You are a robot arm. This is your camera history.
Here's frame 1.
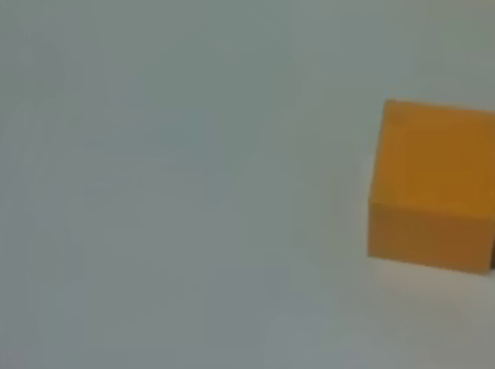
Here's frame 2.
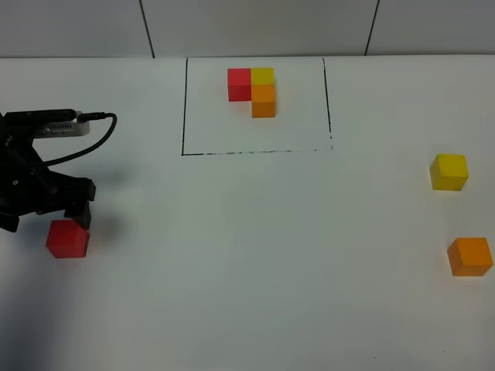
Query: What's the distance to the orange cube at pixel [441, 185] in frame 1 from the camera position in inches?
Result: 13.7
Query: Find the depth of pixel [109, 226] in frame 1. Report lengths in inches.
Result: 15.2
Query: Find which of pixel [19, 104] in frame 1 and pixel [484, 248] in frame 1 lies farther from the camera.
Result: pixel [19, 104] in frame 1
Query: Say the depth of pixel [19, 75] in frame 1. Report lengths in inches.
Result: 16.7
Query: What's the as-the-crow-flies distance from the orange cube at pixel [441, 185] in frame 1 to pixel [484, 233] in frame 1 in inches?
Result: 0.8
